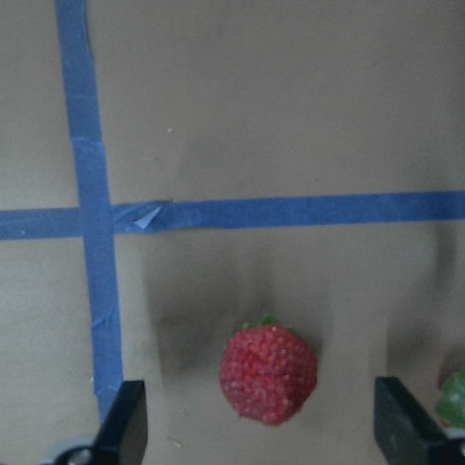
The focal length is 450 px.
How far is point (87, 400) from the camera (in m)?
0.16
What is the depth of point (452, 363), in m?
0.17
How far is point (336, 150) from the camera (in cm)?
14.7
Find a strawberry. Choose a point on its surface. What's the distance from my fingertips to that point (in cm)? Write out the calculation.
Where the fingertips would meet: at (258, 395), depth ≈ 16.0 cm
Strawberry: at (268, 367), depth ≈ 13.9 cm
Ahead = object depth - fingertip depth = 13.9 - 16.0 = -2.1 cm
Right of the fingertips ≈ 0.2 cm
Down from the fingertips ≈ -1.6 cm
Distance = sqrt(ahead^2 + right^2 + down^2) = sqrt((-2.1)^2 + 0.2^2 + (-1.6)^2) = 2.6 cm
